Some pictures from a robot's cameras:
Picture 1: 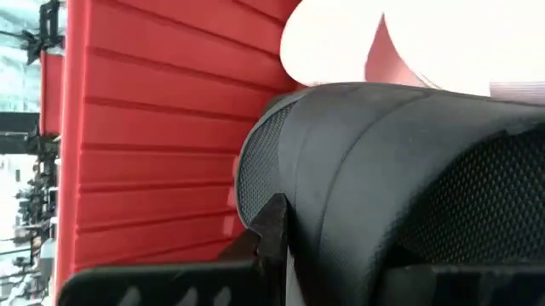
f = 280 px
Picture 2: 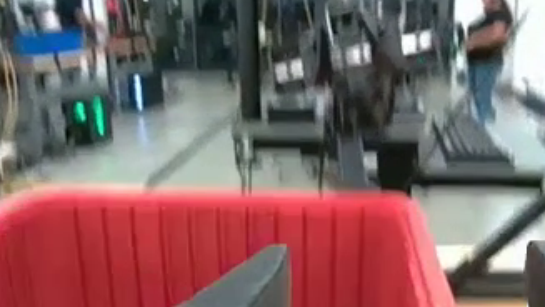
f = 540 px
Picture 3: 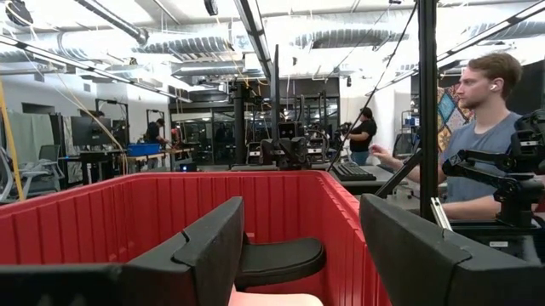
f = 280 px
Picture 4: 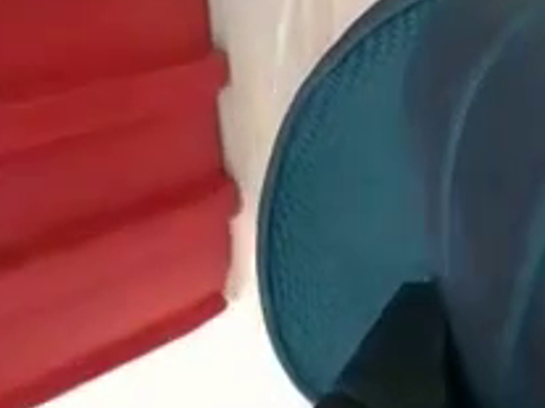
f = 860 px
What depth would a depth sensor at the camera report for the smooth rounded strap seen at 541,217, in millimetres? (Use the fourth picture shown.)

76

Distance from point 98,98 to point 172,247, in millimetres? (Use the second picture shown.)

4832

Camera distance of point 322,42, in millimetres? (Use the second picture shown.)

585

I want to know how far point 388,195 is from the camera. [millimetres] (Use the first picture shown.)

62

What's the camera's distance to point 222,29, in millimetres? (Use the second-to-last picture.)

4302

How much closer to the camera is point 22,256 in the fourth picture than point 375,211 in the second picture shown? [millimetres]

391

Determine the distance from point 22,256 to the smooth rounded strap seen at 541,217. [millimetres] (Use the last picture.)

131

